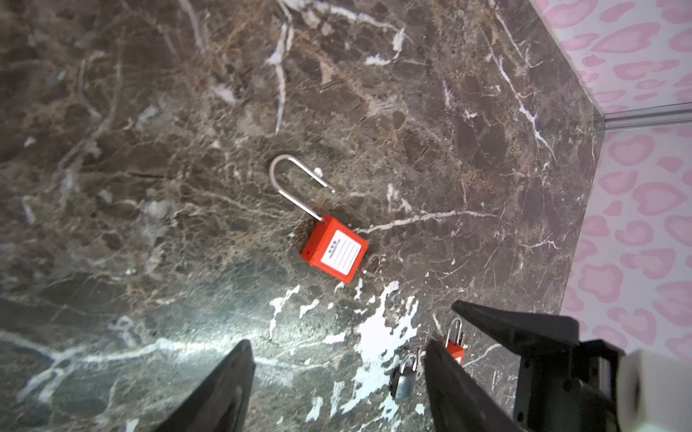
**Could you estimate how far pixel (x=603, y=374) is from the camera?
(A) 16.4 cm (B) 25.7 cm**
A

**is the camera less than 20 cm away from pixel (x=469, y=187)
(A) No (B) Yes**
A

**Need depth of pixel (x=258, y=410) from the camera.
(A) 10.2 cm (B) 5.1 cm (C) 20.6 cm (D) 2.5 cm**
C

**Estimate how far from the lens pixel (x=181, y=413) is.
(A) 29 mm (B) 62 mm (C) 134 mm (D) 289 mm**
B

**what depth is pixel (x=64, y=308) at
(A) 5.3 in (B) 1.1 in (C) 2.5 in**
A

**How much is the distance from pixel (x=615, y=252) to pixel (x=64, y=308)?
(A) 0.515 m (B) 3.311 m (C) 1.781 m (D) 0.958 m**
D

